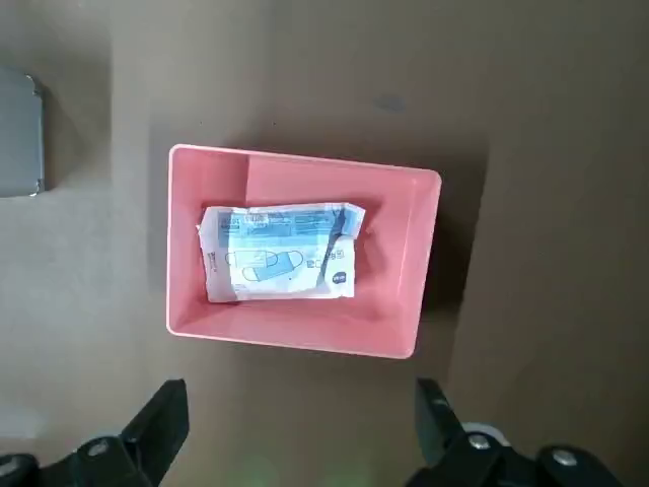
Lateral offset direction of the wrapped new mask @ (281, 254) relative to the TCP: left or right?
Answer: For alignment with the wrapped new mask @ (281, 254), the direction of travel is left.
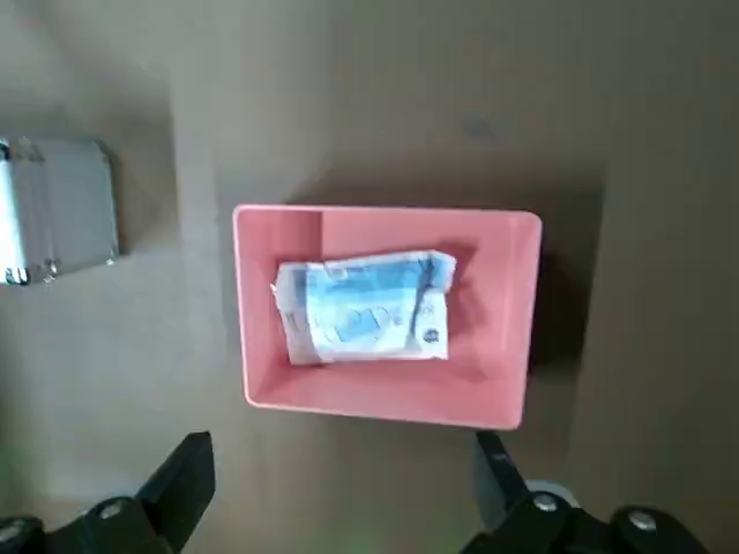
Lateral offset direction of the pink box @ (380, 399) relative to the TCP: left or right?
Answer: For alignment with the pink box @ (380, 399), the direction of travel is right.
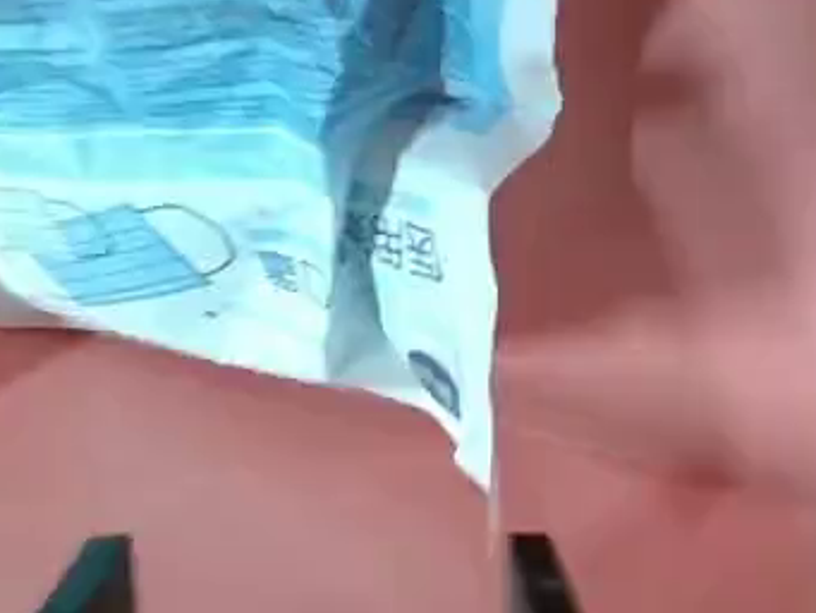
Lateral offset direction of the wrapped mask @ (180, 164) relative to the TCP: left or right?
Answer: For alignment with the wrapped mask @ (180, 164), the direction of travel is left.
